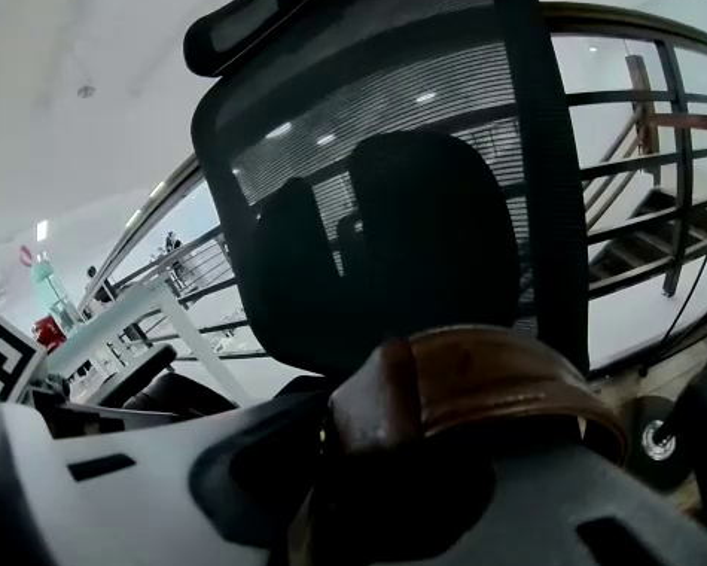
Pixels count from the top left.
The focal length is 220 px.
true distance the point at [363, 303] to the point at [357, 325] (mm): 31
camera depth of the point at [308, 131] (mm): 221
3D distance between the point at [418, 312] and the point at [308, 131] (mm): 230
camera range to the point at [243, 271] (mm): 321
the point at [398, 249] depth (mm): 212
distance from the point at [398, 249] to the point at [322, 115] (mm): 167
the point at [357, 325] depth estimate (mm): 260
